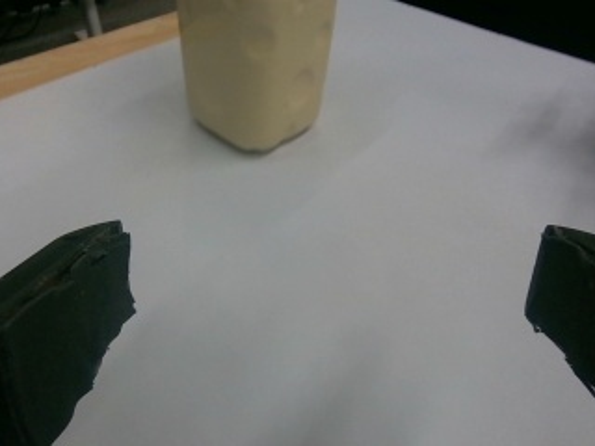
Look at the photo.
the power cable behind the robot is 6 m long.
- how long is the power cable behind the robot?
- 6 m
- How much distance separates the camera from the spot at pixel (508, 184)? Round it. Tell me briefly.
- Somewhere near 12 inches.
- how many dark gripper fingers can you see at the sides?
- there are two dark gripper fingers.
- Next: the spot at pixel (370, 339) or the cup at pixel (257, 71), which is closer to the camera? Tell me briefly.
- The nearer one is the spot at pixel (370, 339).
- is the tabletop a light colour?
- yes, it is
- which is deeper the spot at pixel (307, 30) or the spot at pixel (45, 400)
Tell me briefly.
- The spot at pixel (307, 30) is the more distant one.
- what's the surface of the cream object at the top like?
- dimpled, with shallow round dents
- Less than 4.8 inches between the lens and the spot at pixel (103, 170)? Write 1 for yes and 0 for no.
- 0
